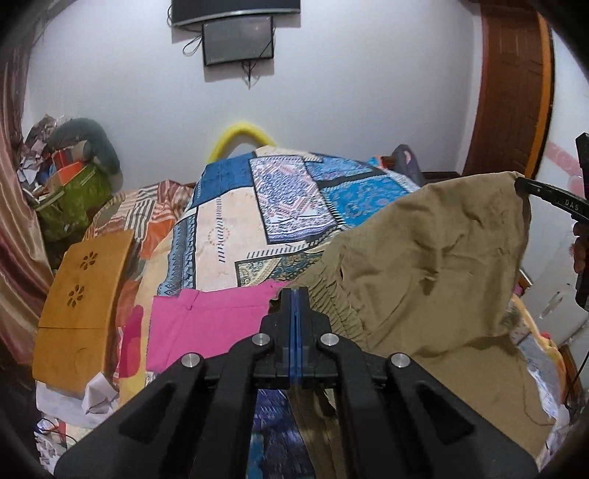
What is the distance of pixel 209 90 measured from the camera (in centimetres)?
106.8

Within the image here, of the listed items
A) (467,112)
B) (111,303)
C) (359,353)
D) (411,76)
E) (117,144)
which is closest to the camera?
(359,353)

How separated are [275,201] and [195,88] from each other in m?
1.065

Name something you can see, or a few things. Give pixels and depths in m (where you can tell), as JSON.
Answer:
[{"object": "bed", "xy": [236, 236], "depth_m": 0.496}, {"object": "pink cloth", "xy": [206, 324], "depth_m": 0.315}, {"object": "tan perforated board", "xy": [85, 295]}, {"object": "pants", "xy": [423, 265]}]

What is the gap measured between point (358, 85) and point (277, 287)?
58.22 inches

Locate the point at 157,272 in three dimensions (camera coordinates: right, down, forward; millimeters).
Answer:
(-330, 83, 463)

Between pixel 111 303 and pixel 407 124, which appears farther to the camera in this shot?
pixel 407 124

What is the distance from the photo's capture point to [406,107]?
139.2 cm

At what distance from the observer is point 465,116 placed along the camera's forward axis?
4.950 feet

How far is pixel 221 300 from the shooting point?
1.200 ft

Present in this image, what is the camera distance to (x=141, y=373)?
25.2 cm

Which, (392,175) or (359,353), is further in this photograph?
(392,175)

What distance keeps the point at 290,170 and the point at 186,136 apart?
0.980 metres

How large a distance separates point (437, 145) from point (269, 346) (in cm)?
227.5

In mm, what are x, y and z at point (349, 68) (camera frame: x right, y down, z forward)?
(354, -1107, 1151)

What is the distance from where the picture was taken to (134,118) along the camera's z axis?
39.64 inches

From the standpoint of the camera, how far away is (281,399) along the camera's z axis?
0.226m

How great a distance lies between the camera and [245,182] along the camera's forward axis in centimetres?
60.2
